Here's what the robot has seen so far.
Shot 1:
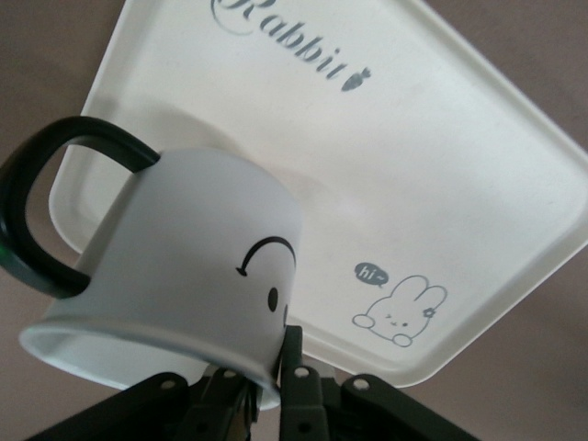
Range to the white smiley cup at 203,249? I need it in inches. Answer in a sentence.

Its depth is about 4.7 inches.

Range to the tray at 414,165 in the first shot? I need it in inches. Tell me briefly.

8.5 inches.

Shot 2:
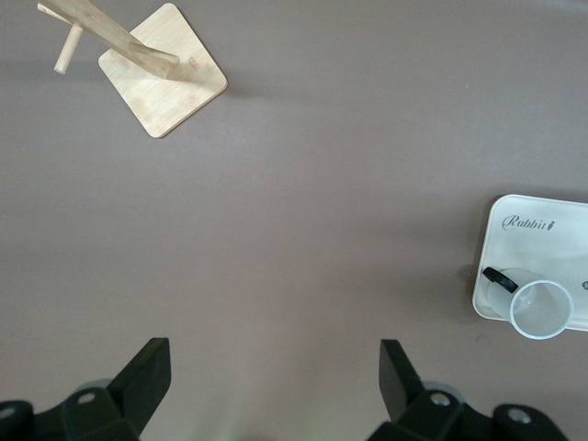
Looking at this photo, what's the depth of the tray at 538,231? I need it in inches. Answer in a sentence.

The tray at 538,231 sits about 23.9 inches away.

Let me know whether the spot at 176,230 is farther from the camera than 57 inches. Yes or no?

no

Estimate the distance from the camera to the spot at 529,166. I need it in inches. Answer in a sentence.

The camera is 23.4 inches from the spot at 529,166.

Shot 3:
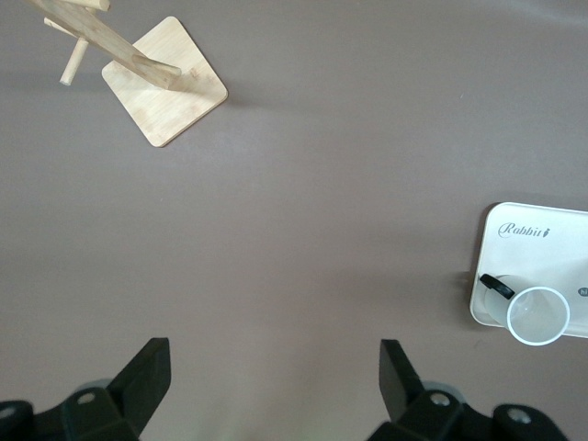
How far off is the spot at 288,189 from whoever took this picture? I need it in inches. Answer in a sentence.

The spot at 288,189 sits about 24.4 inches away.

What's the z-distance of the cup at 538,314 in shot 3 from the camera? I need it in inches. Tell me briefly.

Estimated at 23.5 inches.

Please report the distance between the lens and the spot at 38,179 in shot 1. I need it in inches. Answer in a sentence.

It's about 8.1 inches away.

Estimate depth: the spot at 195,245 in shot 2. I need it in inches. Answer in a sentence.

It's about 24.8 inches away.

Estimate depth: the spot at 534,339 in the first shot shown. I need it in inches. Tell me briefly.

Estimated at 11.6 inches.

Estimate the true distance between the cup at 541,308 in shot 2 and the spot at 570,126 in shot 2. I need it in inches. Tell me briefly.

12.0 inches or so.

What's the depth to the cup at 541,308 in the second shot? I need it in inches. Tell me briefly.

About 23.3 inches from the camera.

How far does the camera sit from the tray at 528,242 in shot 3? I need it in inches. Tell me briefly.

Somewhere near 24.2 inches.

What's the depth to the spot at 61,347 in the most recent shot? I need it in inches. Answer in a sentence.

I'd estimate 26.1 inches.

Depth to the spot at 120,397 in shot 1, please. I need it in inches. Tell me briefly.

Depth: 4.1 inches.

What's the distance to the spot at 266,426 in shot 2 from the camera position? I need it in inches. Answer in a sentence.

It's 26.5 inches away.

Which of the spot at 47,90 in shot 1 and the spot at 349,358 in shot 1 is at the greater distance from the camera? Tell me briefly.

the spot at 349,358 in shot 1

